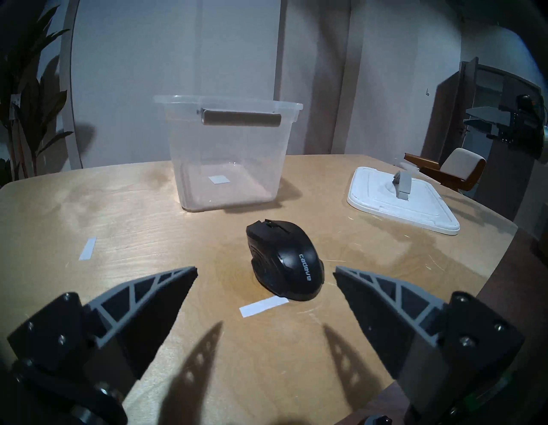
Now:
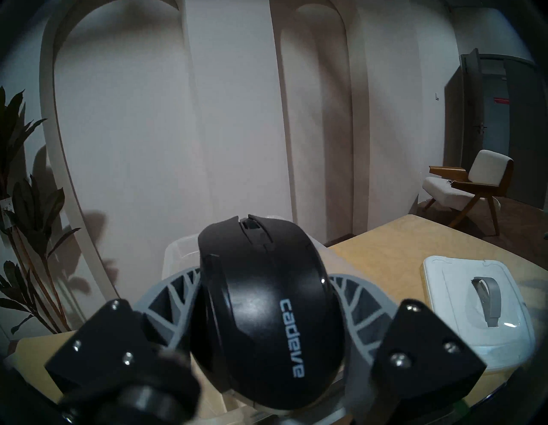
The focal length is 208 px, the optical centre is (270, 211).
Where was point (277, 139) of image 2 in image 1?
[267, 87]
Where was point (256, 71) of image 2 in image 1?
[259, 22]
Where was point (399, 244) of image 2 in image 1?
[343, 162]
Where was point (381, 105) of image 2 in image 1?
[369, 82]
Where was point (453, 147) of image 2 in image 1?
[433, 144]
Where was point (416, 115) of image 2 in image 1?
[401, 101]
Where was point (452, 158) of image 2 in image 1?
[430, 152]
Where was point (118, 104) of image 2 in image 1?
[129, 30]
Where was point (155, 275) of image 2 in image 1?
hidden
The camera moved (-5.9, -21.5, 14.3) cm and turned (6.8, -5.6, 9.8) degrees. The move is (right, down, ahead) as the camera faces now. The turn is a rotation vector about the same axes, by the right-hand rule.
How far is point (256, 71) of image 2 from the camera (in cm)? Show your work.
Same point in image 1: (259, 22)
Lens distortion: too large to triangulate
Estimated depth: about 112.6 cm
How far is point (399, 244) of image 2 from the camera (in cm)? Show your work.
Same point in image 1: (343, 162)
Lens distortion: too large to triangulate
Estimated depth: about 52.8 cm
